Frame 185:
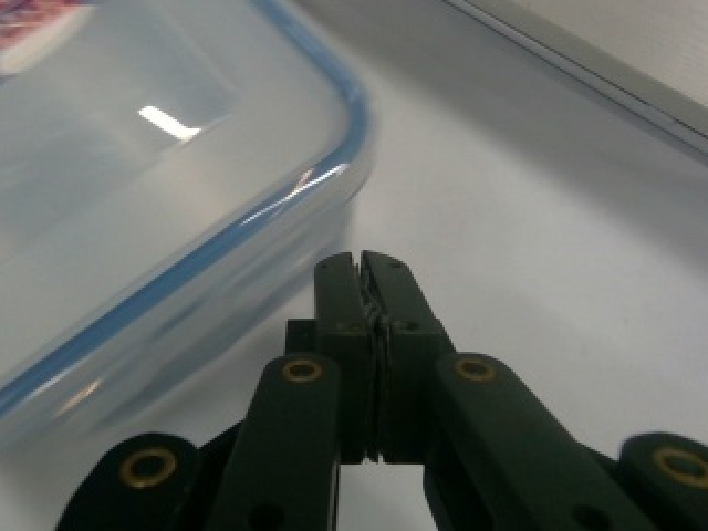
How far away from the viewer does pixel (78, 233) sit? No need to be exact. approx. 18cm
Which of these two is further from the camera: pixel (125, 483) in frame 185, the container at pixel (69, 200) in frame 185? the container at pixel (69, 200) in frame 185
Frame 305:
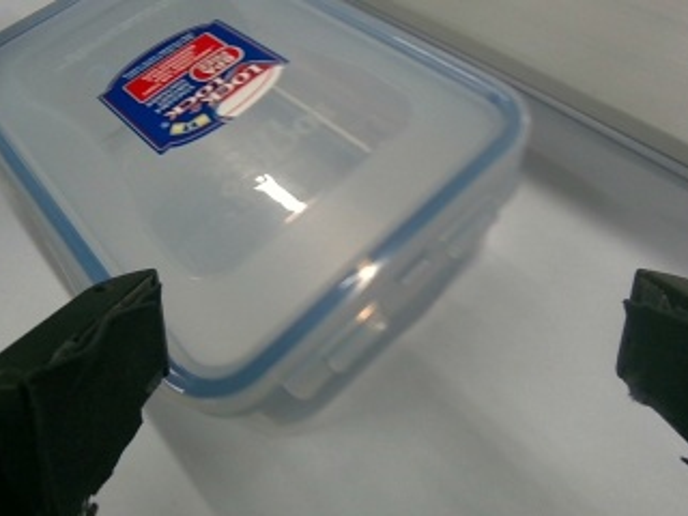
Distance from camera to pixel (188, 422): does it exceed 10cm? yes
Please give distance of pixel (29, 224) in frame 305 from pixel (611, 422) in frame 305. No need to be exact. approx. 26cm
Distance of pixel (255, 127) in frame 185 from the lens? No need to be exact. approx. 19cm
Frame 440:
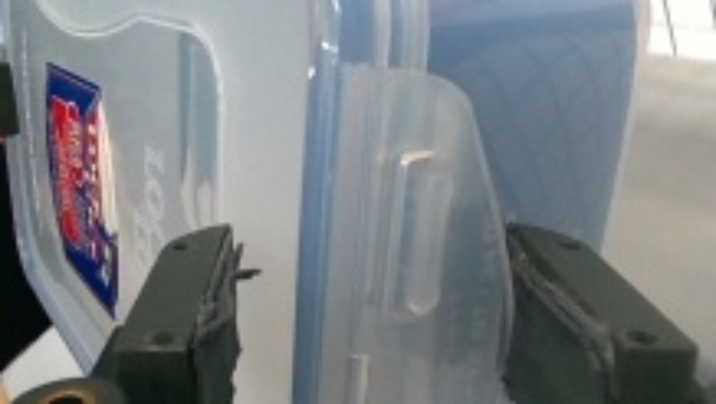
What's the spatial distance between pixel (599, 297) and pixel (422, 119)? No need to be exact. approx. 3cm
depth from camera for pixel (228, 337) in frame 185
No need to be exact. approx. 16cm
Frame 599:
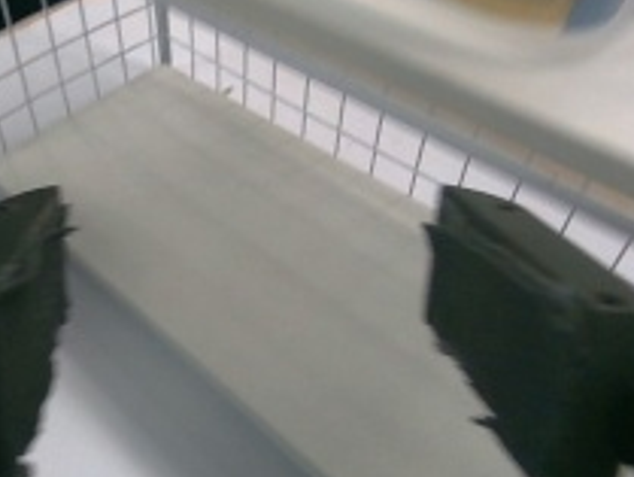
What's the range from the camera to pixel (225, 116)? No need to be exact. approx. 42cm
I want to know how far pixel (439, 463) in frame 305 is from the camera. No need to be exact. approx. 15cm
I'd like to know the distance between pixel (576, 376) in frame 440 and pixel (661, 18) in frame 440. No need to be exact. approx. 40cm
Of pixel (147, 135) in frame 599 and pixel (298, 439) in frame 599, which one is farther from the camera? pixel (147, 135) in frame 599
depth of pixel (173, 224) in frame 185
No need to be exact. approx. 18cm
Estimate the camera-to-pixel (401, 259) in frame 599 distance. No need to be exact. approx. 35cm
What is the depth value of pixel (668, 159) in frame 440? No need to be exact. approx. 35cm
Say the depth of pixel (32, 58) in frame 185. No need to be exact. approx. 21cm
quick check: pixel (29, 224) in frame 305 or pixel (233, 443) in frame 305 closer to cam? pixel (233, 443) in frame 305
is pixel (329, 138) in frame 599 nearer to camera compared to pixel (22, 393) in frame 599 no
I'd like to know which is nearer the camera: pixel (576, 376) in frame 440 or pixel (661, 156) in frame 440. pixel (576, 376) in frame 440
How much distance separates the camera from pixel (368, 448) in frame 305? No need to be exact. approx. 16cm
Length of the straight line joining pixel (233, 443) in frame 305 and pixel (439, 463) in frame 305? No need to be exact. approx. 7cm
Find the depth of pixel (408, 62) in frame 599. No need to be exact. approx. 14cm
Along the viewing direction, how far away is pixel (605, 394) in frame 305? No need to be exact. approx. 15cm
